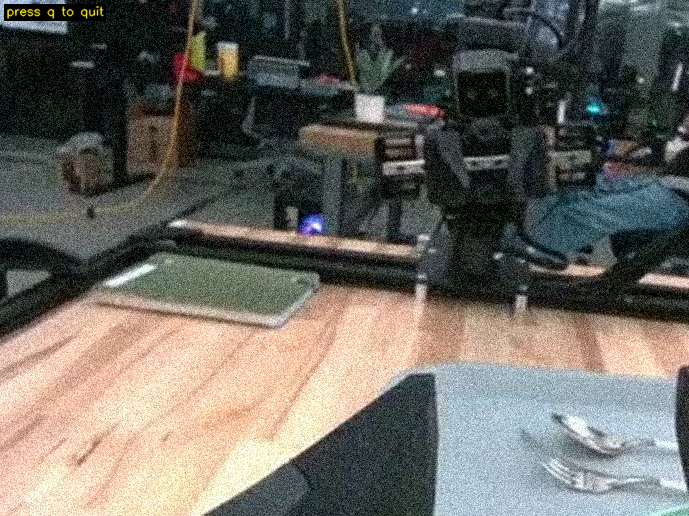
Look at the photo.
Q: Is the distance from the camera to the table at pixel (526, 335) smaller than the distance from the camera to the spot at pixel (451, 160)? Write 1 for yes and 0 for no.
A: 0
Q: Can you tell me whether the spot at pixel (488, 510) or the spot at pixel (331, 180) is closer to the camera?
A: the spot at pixel (488, 510)
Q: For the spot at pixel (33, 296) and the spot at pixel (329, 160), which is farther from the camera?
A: the spot at pixel (329, 160)
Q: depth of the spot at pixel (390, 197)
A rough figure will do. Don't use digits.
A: sixty centimetres
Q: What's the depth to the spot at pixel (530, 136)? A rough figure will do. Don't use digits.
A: fifty-four centimetres
